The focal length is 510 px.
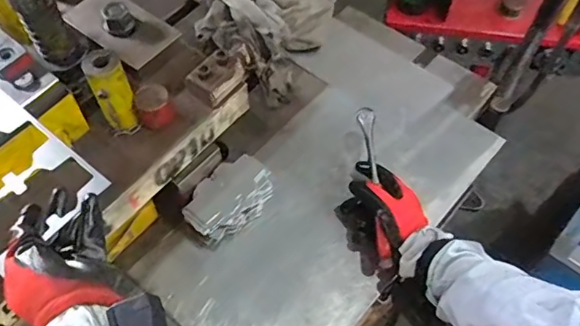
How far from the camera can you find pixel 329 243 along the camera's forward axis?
2.205 feet

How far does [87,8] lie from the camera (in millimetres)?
693

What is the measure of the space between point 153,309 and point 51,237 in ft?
0.536

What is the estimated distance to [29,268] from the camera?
366mm

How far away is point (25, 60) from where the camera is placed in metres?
0.536

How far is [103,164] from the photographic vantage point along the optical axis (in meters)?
0.545

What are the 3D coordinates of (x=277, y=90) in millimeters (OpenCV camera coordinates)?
(-21, -112, 796)

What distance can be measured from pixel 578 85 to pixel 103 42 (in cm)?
139.4

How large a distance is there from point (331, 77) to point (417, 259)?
36.2cm

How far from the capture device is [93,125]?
0.603 meters

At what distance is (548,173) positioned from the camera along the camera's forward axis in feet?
6.499

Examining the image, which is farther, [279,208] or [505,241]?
[505,241]

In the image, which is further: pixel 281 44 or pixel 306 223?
pixel 281 44

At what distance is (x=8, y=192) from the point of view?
0.454 m

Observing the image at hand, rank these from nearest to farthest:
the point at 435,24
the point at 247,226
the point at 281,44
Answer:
the point at 247,226, the point at 281,44, the point at 435,24

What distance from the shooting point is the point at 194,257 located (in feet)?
2.146

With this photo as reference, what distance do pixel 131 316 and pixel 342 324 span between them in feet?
1.159

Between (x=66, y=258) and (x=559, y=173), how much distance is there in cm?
196.8

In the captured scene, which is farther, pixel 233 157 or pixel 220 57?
pixel 233 157

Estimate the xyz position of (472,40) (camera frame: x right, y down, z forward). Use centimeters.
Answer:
(44.1, -29.6, 129.0)

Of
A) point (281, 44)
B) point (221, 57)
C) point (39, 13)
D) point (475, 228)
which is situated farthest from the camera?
point (475, 228)

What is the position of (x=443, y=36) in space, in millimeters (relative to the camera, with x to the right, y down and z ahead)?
(374, -309, 1302)

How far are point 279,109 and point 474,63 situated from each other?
0.769 m
